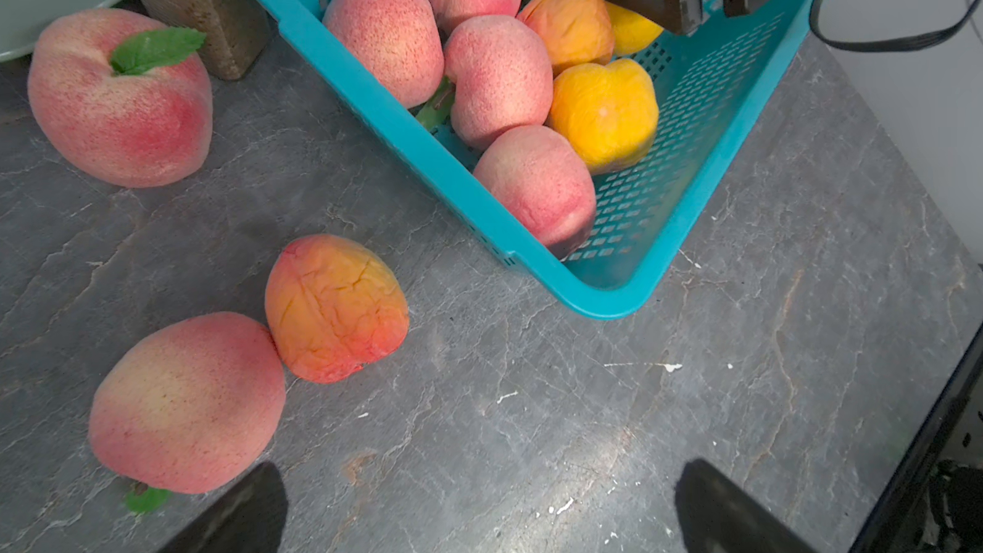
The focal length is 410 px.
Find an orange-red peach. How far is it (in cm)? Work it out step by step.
Pixel: (335, 310)
Edges: (297, 240), (362, 365)
Apparent size = √((362 − 297)² + (365 − 240)²) = 141 px
Physical size ≈ 6.7 cm
Distance = focal length × physical size ÷ apparent size = 410 × 6.7 ÷ 141 = 19.5 cm
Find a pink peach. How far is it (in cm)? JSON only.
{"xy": [187, 403], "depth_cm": 16.7}
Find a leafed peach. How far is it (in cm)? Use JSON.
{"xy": [118, 107], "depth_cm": 18.7}
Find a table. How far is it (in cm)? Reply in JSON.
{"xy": [532, 415], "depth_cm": 27.5}
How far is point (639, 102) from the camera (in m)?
0.269
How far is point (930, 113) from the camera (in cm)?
46.7
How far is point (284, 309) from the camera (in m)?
0.198
